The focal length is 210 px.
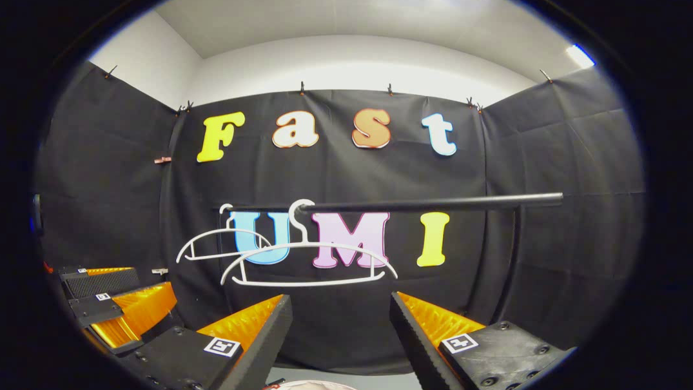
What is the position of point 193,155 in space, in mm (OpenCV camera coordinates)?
(-852, -262, 910)

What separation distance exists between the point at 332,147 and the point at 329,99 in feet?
1.174

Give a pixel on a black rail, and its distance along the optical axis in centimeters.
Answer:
(433, 204), 25.7 centimeters

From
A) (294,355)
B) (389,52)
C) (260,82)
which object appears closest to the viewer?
(294,355)

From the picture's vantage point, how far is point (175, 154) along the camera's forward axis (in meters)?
0.891

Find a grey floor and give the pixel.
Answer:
(381, 388)

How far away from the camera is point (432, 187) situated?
1.010 metres

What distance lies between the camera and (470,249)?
38.41 inches

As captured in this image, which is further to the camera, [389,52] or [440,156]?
[389,52]

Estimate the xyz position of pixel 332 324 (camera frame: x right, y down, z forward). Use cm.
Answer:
(-6.7, 76.8, 88.3)

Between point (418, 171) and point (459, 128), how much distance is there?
18.91 inches

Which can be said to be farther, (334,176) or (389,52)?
(389,52)

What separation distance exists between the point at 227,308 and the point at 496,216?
1614 mm

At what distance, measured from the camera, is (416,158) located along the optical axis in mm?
1027

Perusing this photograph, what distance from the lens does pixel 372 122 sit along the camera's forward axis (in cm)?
105.3

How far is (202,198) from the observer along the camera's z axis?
889mm

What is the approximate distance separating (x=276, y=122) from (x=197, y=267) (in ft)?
3.210

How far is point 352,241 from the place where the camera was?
0.937 metres

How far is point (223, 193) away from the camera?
91.3 cm
